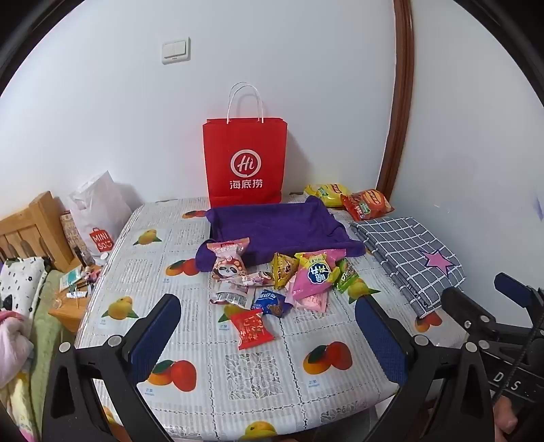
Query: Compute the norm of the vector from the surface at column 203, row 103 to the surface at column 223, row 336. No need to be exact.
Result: 62 cm
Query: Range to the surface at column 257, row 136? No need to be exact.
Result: 51 cm
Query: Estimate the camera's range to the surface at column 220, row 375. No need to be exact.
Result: 25 cm
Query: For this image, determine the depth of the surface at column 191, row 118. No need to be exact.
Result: 55 cm
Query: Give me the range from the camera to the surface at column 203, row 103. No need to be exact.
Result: 52 cm
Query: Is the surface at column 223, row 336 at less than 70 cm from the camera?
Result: Yep
